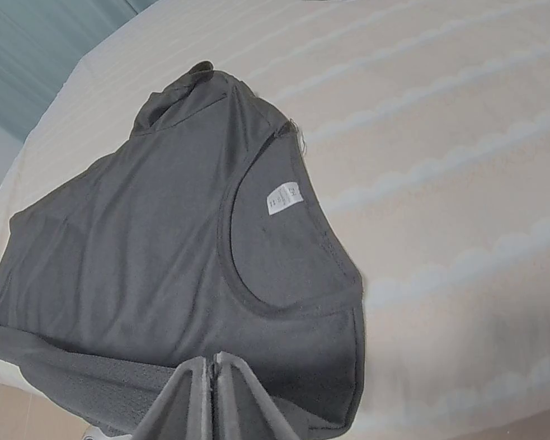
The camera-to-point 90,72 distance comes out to 87.1 centimetres.
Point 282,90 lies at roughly 31.7 centimetres from the camera.
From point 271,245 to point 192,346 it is 9.8 centimetres.
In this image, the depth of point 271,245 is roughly 22.6 centimetres.
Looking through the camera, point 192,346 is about 20.0 centimetres away.
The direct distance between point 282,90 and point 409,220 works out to 20.6 centimetres.
